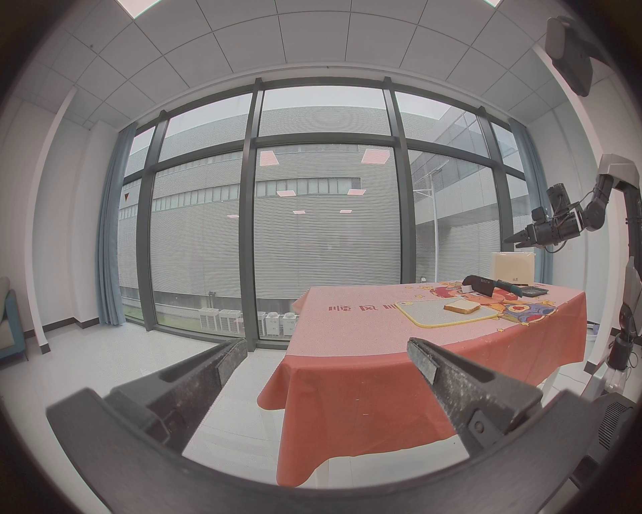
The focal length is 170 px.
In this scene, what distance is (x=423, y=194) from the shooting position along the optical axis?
59.88 inches

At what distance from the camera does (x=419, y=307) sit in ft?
1.522

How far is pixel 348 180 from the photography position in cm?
157.1

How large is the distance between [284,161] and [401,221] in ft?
4.194

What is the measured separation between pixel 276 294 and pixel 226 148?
1578mm

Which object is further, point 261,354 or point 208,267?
point 208,267

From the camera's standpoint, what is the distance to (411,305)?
0.493 meters

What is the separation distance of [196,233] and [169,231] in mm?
425

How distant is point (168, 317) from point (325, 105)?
10.022 feet

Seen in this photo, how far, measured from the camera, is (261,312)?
1625 millimetres

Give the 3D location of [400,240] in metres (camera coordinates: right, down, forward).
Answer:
(0.771, -0.159, 1.577)

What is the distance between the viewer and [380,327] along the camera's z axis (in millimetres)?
363

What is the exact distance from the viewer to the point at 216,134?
1.522 meters

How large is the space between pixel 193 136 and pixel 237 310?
209.0cm

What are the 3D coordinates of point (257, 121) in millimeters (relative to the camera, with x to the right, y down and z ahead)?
(-663, -1434, 1505)

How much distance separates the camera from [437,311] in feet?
1.358

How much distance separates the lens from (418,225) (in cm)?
152.6

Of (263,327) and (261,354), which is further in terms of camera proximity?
(263,327)

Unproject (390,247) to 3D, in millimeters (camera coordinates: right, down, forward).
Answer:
(664, -88, 1583)

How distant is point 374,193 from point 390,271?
0.752 meters
